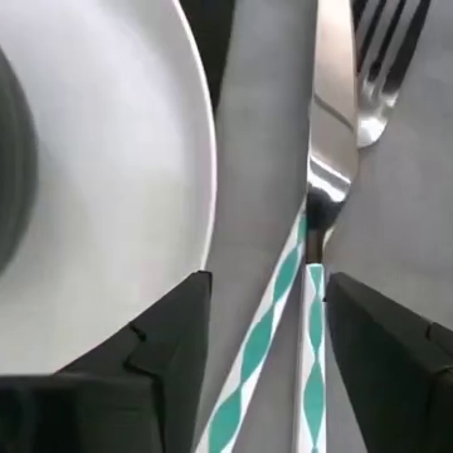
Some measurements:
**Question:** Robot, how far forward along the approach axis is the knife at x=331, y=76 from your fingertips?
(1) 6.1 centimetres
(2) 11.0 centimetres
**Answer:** 1

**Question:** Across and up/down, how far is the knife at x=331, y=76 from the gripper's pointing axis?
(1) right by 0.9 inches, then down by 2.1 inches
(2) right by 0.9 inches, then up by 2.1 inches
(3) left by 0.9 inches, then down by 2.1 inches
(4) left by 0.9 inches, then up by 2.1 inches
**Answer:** 2

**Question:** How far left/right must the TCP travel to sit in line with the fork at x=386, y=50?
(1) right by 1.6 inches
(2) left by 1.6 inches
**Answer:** 1

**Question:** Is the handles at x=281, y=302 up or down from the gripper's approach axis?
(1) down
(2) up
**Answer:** 1

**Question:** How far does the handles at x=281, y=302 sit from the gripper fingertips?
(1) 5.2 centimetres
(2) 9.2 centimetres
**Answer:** 1

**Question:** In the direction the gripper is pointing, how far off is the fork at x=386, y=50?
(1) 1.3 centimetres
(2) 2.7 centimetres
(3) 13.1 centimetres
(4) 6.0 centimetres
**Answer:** 4

